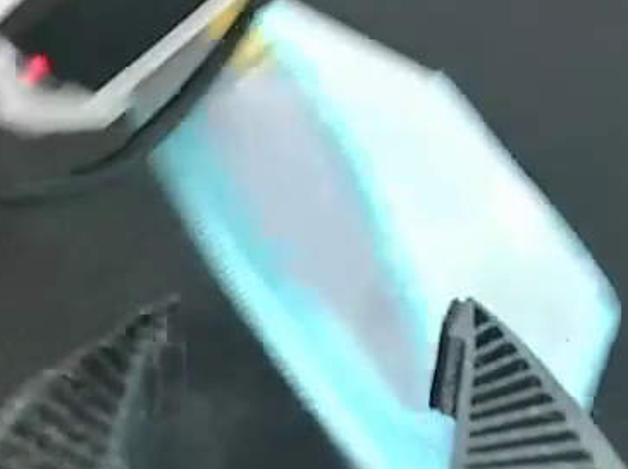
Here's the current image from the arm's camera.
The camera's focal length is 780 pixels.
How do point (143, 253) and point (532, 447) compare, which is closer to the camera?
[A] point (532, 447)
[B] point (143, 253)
[A] point (532, 447)

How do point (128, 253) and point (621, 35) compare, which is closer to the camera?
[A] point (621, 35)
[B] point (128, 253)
[B] point (128, 253)

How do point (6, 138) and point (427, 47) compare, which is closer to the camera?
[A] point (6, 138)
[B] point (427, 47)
[A] point (6, 138)

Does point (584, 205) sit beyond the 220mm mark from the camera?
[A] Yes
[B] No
[A] Yes

